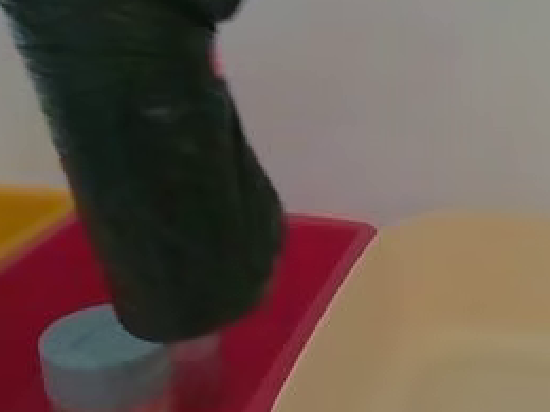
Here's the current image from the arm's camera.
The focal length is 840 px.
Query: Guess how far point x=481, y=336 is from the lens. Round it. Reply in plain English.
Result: Seen from the camera, point x=481, y=336 lies at a depth of 44 cm.
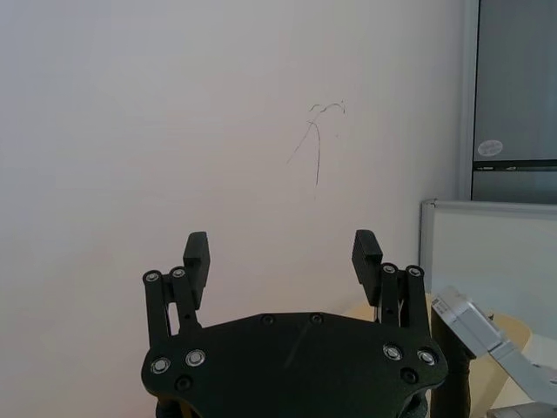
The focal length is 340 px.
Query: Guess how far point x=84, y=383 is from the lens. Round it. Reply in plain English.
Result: Seen from the camera, point x=84, y=383 lies at a depth of 35 cm.
